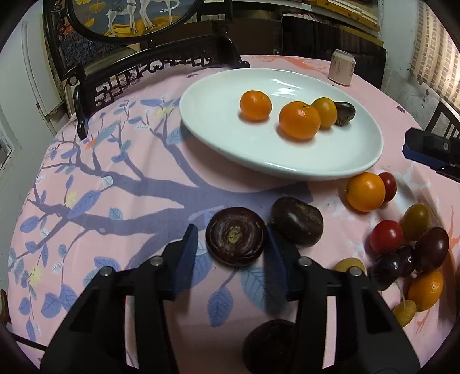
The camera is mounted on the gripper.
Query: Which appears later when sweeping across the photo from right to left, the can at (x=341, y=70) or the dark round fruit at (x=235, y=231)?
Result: The dark round fruit
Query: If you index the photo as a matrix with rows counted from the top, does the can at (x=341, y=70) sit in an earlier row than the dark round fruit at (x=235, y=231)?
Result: Yes
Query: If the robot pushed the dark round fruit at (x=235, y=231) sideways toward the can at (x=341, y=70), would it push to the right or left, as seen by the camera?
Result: Right
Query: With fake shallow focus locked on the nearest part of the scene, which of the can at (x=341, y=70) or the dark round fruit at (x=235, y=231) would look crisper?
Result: The dark round fruit
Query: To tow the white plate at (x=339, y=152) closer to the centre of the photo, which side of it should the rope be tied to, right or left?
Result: Left
